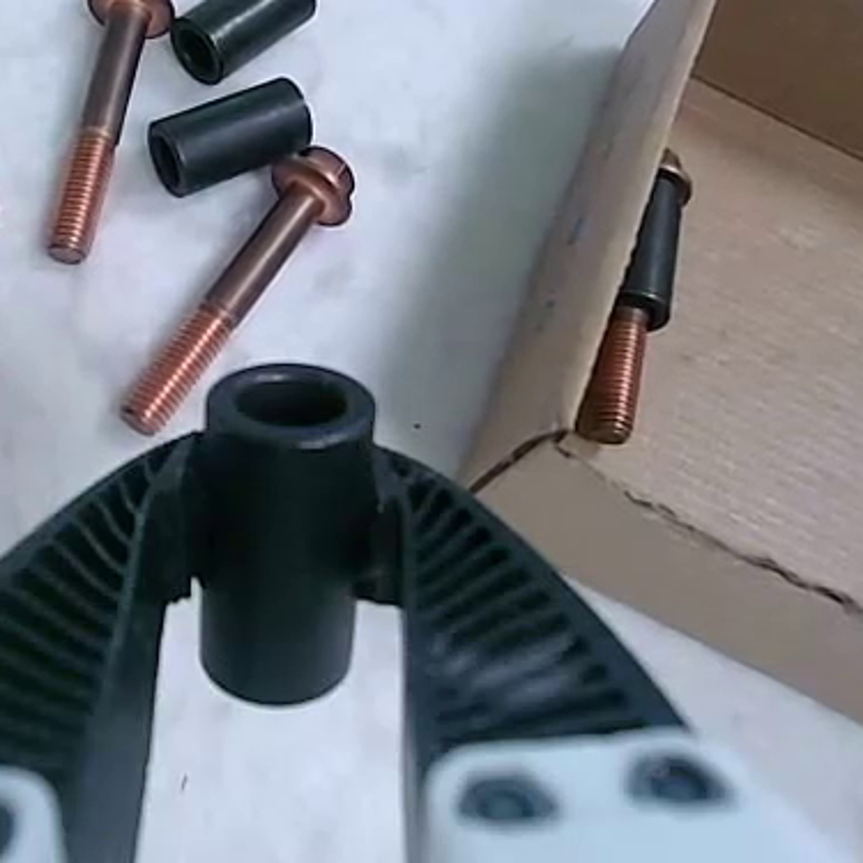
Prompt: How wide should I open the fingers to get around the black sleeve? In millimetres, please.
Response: 21 millimeters

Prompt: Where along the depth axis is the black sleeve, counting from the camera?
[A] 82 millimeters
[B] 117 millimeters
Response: B

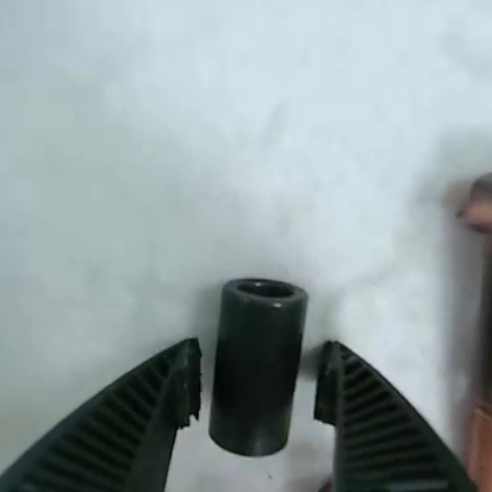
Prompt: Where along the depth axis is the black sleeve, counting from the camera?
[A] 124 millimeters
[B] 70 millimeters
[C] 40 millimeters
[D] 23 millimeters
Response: A

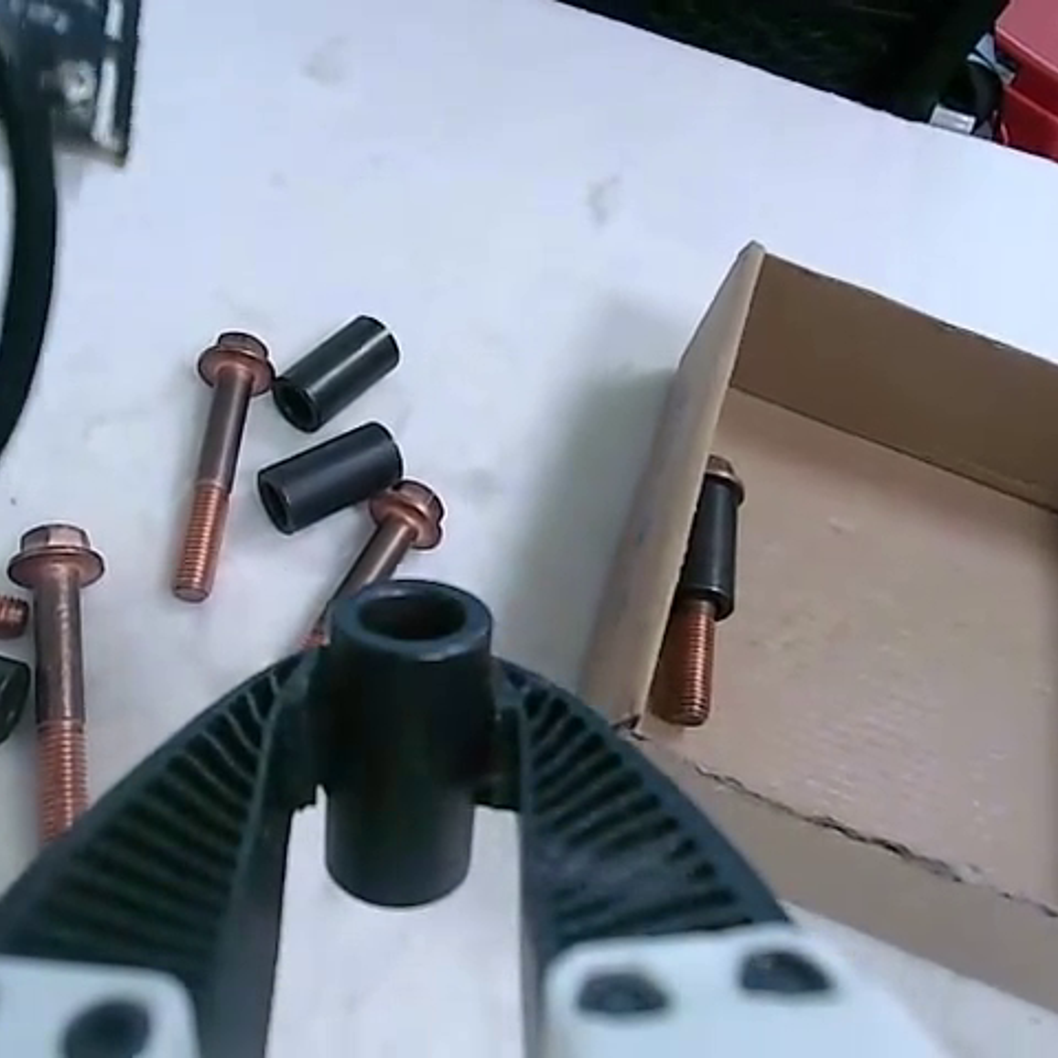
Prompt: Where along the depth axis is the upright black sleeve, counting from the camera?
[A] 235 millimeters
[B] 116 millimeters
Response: B

